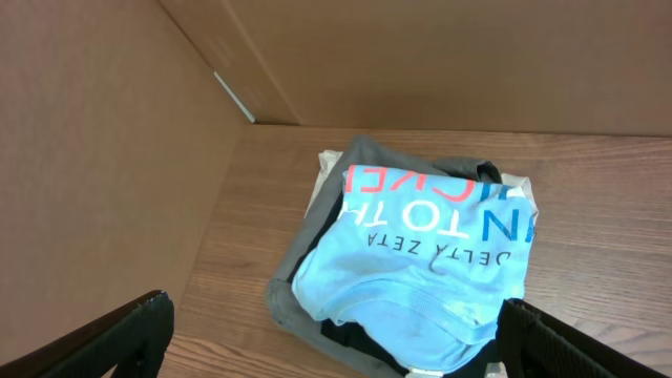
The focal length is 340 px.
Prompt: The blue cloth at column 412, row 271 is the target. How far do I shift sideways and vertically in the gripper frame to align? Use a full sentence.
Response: The alignment correction needed for the blue cloth at column 412, row 271 in the gripper's frame is 0.072 m to the right and 0.143 m down.

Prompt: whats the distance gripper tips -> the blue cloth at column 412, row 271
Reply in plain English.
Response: Straight-line range from the fingertips to the blue cloth at column 412, row 271: 0.248 m.

